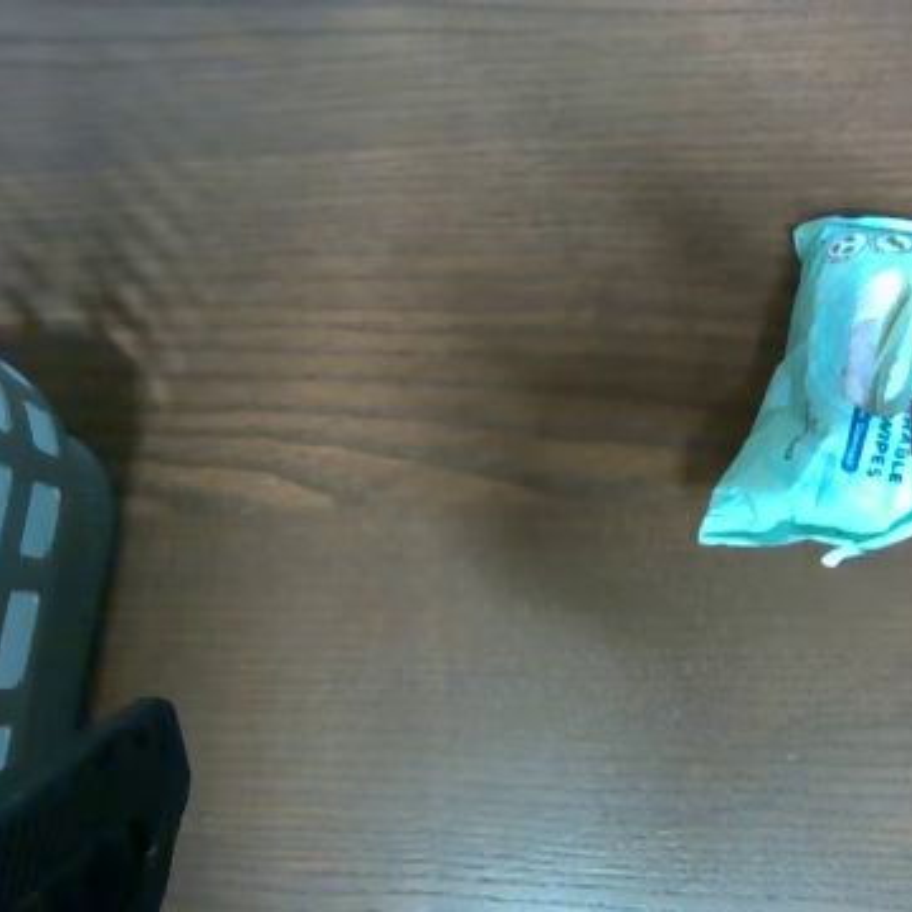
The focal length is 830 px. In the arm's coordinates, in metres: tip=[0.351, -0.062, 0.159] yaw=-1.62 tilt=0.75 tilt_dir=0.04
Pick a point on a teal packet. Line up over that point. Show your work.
Teal packet: at (827, 482)
Where the gripper would land: (604, 722)
Gap right in the image: about 0.063 m
Gap up in the image: about 0.064 m
Image right, in the arm's axes = (cos(yaw), sin(yaw)) = (cos(-1.62), sin(-1.62)) = (-0.049, -0.999)
Image up, in the arm's axes = (-sin(yaw), cos(yaw)) = (0.999, -0.049)
Move = gap right * image right + gap up * image up = 0.063 * (-0.049, -0.999) + 0.064 * (0.999, -0.049) = (0.061, -0.066) m
Goal = tip + move = (0.351, -0.062) + (0.061, -0.066) = (0.412, -0.128) m
Distance to move = sqrt(0.061^2 + (-0.066)^2) = 0.090 m
Lined up to begin with (within 0.02 m)? 0.090 >= 0.02, so no
